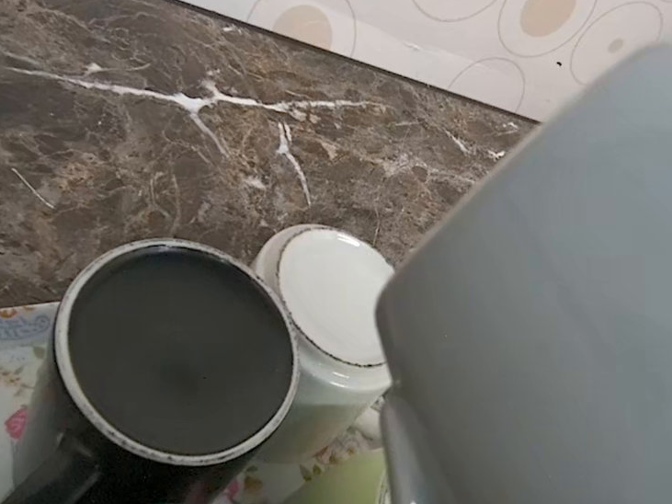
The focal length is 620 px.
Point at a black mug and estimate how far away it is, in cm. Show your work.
Location: (167, 378)
Edge pixels: (29, 412), (216, 493)
Apparent size = √((216 − 29)² + (493 − 412)²) = 204 px
Real size ≈ 6.3 cm
Distance from the camera = focal length × real size ÷ apparent size = 620 × 6.3 ÷ 204 = 19.1 cm
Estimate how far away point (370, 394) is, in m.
0.267
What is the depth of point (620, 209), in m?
0.074
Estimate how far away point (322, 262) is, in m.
0.278
